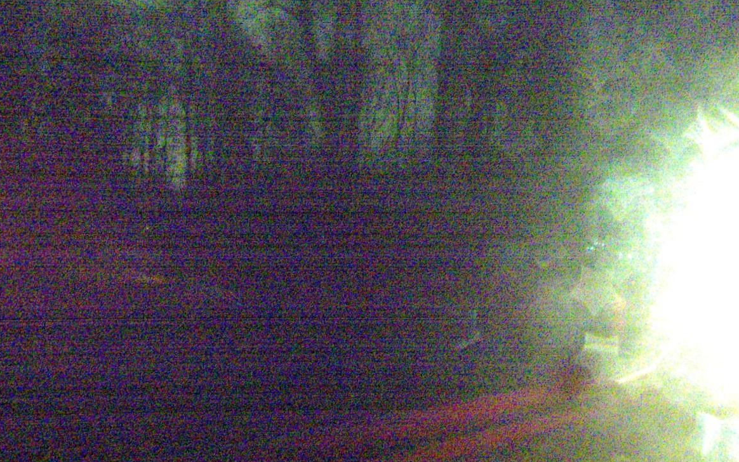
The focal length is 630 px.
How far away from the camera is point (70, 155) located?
11577mm

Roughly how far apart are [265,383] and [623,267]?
9.32 m

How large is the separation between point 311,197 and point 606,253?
15.4 metres

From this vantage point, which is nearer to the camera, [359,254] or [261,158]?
[359,254]

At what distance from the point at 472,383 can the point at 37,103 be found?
38.0ft

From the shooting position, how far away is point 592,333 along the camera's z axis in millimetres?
10429

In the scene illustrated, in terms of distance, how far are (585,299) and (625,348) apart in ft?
6.08

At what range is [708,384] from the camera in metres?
8.14

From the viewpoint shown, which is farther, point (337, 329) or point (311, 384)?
point (311, 384)

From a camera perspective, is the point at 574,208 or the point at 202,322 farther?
the point at 202,322

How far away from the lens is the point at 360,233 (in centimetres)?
909

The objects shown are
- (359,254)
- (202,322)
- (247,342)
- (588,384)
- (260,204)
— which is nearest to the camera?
(359,254)

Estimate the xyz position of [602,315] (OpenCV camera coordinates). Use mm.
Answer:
(4043, 1398, 10734)

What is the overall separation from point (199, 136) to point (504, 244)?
28.9 metres

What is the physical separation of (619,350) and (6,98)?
10.8 m

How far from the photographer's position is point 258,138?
2895cm

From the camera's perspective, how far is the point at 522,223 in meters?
10.3

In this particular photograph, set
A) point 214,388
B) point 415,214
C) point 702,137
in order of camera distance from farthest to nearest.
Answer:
point 702,137, point 214,388, point 415,214

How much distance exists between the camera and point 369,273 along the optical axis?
8.36m

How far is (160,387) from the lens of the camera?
14.3 meters

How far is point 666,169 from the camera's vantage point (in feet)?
93.7

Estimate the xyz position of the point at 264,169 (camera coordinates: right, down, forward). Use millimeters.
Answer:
(-4257, -2366, 25922)

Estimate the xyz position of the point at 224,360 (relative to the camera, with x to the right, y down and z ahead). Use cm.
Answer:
(-428, 370, 1857)
